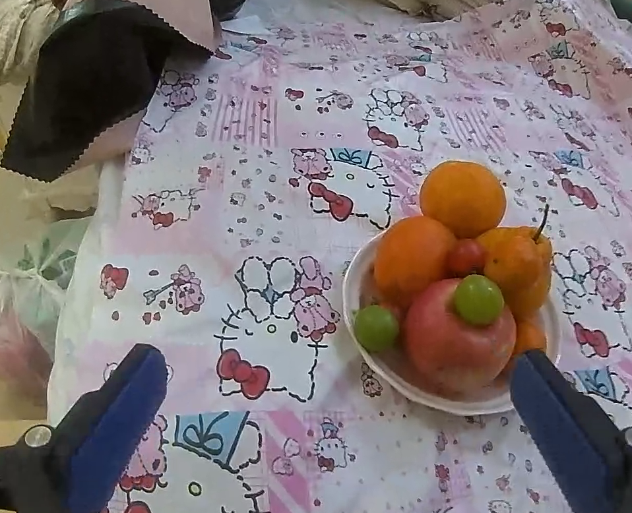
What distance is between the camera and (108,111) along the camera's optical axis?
42.5cm

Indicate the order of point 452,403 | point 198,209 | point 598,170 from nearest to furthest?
1. point 452,403
2. point 198,209
3. point 598,170

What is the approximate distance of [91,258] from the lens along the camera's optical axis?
1.155ft

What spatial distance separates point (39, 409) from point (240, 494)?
0.614 meters

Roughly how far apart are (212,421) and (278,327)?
0.095 meters

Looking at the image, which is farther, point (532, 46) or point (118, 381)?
point (532, 46)

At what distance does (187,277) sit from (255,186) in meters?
0.128

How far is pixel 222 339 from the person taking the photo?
12.10 inches

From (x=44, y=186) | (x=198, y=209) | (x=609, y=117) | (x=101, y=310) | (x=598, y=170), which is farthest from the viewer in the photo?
(x=44, y=186)

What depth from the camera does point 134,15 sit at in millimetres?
351

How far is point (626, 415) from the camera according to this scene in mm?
260

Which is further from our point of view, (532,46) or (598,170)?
(532,46)

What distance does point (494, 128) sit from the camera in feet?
1.752

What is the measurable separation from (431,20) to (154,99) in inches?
30.79

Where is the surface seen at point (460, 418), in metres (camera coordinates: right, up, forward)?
(0.108, -0.125, 0.278)

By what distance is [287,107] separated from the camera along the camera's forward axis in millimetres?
521

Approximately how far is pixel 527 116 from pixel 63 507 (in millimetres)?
689

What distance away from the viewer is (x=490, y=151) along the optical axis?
504 millimetres

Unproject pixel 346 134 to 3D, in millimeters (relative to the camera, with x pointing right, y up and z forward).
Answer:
(38, 158, 508)

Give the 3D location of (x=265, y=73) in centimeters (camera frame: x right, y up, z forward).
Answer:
(-7.7, 26.9, 55.5)

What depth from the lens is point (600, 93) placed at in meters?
0.608

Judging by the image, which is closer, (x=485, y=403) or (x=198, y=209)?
(x=485, y=403)

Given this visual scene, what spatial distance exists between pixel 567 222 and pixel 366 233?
0.831ft
